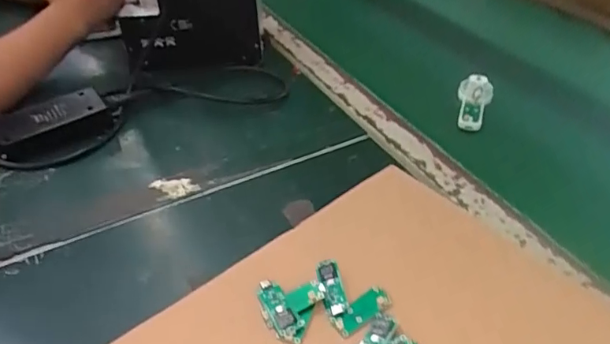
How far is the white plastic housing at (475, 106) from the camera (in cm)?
60.2
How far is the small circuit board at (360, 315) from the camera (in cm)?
38.2
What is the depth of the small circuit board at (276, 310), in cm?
38.4
